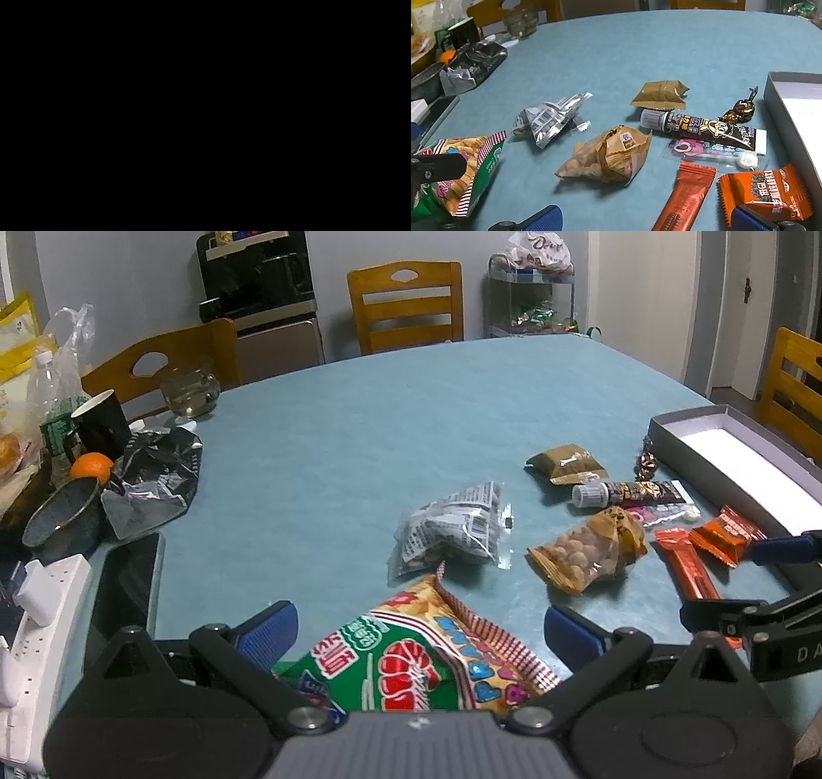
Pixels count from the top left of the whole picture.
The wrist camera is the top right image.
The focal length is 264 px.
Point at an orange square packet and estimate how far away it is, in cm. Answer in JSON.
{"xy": [765, 192], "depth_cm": 18.4}
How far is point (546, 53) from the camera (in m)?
0.527
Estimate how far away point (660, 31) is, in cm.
54.0
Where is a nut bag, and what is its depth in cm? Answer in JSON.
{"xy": [607, 156], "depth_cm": 20.3}
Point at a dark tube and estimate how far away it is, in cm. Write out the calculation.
Position in the image: (705, 128)
Edges: (641, 116), (766, 144)
Apparent size = sqrt((766 - 641)**2 + (144 - 116)**2) = 128 px
Real size ~ 13.5 cm
Distance = focal length * real size / apparent size = 264 * 13.5 / 128 = 27.8 cm
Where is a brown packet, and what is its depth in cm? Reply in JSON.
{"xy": [659, 95], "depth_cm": 29.3}
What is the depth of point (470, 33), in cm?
56.5
